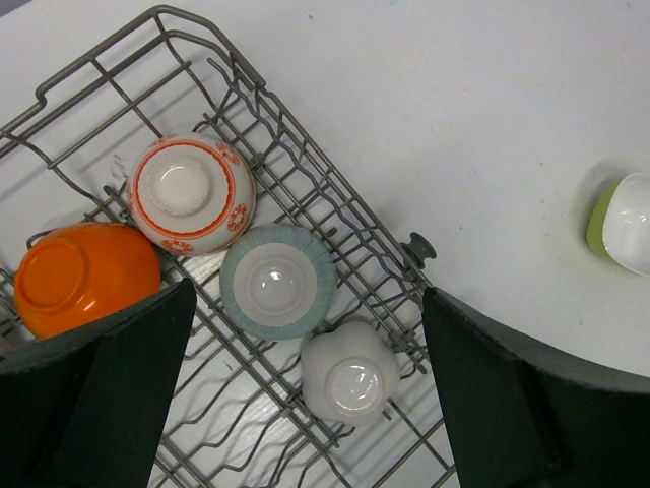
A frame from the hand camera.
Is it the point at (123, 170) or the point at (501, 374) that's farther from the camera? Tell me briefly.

It's the point at (123, 170).

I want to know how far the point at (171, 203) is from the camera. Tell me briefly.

31.2 cm from the camera.

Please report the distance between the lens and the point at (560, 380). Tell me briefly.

6.6 cm from the camera.

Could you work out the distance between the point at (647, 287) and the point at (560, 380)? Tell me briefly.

The distance is about 52.3 cm.

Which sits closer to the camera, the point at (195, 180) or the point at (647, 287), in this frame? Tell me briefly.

It's the point at (195, 180).

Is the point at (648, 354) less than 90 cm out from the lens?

yep

